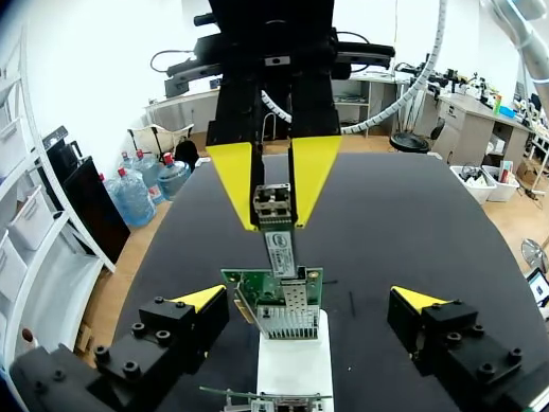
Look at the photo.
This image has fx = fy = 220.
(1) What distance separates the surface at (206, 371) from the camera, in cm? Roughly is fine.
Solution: It's about 20cm away.
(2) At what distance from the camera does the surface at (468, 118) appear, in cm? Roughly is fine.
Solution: I'd estimate 113cm.
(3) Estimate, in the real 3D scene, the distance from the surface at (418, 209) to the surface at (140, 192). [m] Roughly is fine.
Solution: The distance is about 1.77m.
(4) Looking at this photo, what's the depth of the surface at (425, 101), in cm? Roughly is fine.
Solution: 165cm from the camera.
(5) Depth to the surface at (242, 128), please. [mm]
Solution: 114mm.
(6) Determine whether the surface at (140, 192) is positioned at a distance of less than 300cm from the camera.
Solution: yes
